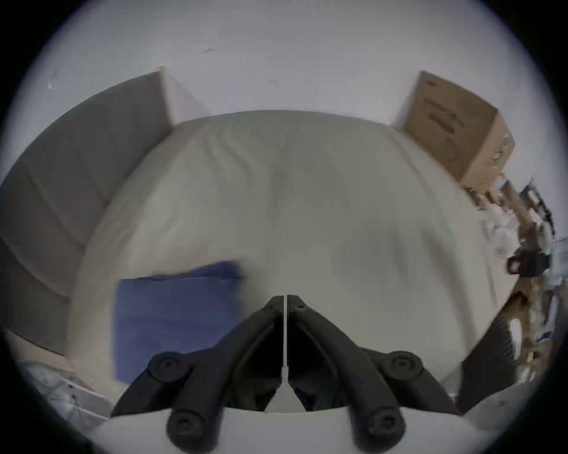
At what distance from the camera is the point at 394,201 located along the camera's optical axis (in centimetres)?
37.0

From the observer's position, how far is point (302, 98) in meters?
0.74

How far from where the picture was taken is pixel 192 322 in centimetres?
19.0

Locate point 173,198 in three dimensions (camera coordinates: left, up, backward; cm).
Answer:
(27.2, 7.3, -35.2)

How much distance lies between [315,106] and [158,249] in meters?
0.99

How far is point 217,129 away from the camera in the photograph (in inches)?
24.44

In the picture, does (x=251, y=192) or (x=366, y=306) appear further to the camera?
(x=251, y=192)

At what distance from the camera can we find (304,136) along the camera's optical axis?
56.1 cm

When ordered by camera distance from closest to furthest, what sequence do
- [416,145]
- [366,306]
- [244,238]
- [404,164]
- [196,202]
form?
1. [366,306]
2. [244,238]
3. [196,202]
4. [404,164]
5. [416,145]

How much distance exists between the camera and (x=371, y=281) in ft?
0.81

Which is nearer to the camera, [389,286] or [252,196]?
[389,286]

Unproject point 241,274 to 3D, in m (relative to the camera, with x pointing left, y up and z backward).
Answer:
(0.067, -0.074, -0.251)

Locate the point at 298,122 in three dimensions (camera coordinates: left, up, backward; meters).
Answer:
(-0.063, 0.482, -0.670)

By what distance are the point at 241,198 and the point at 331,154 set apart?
1.053 feet

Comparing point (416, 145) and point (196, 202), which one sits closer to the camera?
point (196, 202)

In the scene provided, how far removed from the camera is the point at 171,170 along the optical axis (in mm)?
426

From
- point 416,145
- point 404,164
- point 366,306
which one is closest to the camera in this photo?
point 366,306

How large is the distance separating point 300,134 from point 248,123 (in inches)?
10.38

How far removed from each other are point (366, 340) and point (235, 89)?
1.07 meters

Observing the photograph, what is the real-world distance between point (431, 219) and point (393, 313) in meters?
0.30

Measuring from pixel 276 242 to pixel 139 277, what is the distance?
272 mm

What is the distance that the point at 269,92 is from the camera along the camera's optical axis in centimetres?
70.0

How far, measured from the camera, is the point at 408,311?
0.21 metres
